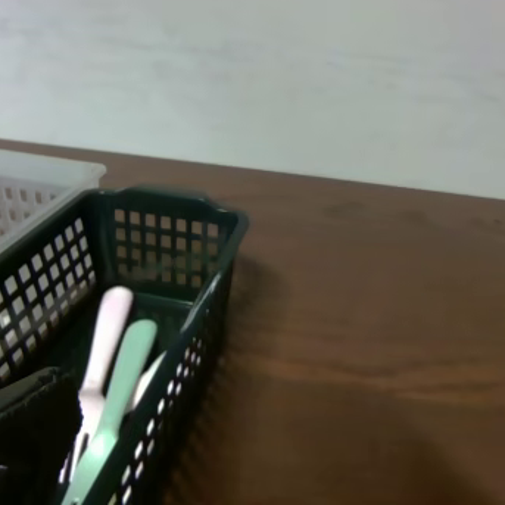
Projected onto the approach axis, the distance from the fingertips to the white fork at [118, 298] comes to 25 centimetres.
The sideways correction needed to align the end effector with the white fork at [118, 298] is 14 centimetres to the left.
